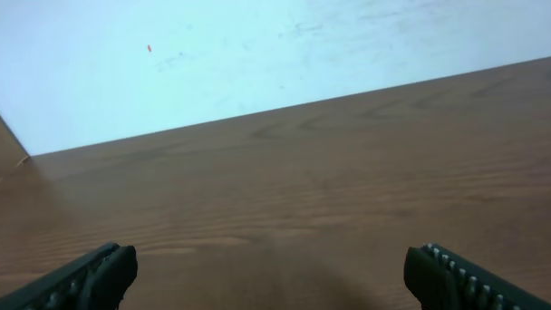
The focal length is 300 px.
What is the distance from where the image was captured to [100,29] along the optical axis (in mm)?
516

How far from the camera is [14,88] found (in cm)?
56.2

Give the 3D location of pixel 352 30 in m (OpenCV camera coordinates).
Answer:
(0.143, -0.230, 0.543)

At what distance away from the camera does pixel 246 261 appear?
301mm

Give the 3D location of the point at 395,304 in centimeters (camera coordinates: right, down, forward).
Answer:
(9.8, 12.2, 23.8)

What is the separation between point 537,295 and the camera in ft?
0.74

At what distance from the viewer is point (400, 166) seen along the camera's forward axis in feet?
1.26

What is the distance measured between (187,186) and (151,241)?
4.10 inches

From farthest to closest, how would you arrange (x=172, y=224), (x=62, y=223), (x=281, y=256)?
(x=62, y=223)
(x=172, y=224)
(x=281, y=256)

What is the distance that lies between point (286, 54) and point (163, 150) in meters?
0.29

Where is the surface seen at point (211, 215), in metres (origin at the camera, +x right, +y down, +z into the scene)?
(-0.081, 0.076, 0.372)

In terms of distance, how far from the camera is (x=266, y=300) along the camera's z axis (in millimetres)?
261

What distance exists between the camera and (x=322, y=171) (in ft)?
1.33

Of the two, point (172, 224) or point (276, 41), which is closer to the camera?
point (172, 224)

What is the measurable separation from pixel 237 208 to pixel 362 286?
0.580 feet

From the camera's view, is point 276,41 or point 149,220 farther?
point 276,41

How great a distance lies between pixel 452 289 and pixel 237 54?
0.54 metres

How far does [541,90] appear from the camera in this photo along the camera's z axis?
1.581ft

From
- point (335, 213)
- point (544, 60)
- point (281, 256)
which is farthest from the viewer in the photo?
point (544, 60)

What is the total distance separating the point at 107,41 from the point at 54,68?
0.12 metres

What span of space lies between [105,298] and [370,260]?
0.25 m

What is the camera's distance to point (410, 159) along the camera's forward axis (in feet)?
1.28

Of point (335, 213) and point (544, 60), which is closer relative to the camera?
point (335, 213)
